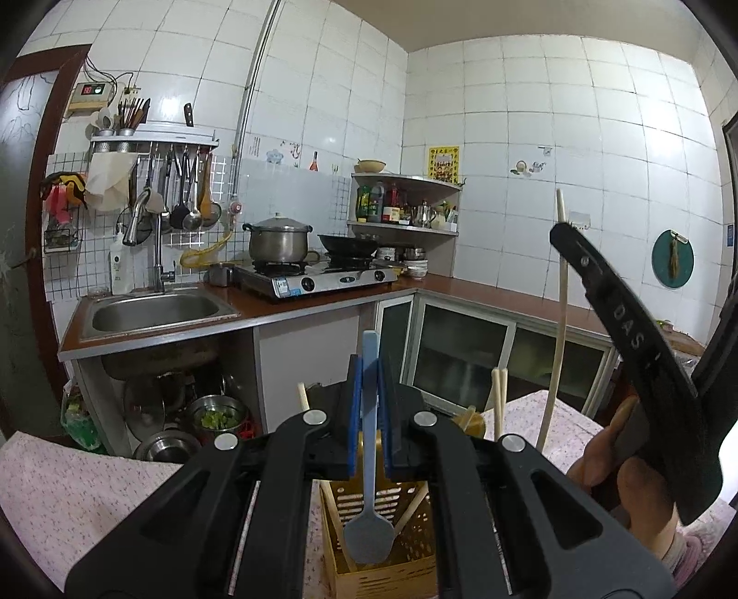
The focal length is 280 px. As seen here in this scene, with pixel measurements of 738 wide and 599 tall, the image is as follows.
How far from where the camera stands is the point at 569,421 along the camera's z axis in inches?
15.38

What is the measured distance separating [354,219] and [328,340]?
3.165 ft

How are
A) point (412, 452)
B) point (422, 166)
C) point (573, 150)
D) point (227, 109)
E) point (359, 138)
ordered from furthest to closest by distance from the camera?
1. point (422, 166)
2. point (359, 138)
3. point (573, 150)
4. point (227, 109)
5. point (412, 452)

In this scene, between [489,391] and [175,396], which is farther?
[489,391]

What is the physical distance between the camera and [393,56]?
174.1cm

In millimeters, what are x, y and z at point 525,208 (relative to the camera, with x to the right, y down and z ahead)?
(988, -540, 1551)

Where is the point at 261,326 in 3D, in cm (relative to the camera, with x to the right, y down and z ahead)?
(-34.6, 10.8, 87.6)

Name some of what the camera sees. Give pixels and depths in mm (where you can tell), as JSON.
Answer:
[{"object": "stove", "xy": [318, 281], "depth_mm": 1064}, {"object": "yellow basket", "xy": [383, 572]}, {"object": "pink flowered cloth", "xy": [69, 498]}]

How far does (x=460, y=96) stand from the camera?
65.75 inches

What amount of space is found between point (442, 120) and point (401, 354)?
5.540 feet

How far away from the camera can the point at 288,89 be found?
1231mm

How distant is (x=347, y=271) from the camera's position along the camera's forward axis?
1225mm

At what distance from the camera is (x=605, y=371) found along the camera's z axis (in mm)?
869

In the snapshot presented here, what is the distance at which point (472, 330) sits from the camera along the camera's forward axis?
1326mm

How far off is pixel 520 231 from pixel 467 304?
0.718 m

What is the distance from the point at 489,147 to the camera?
1.630m

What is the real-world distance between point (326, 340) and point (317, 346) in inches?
2.07

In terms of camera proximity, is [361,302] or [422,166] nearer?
[361,302]
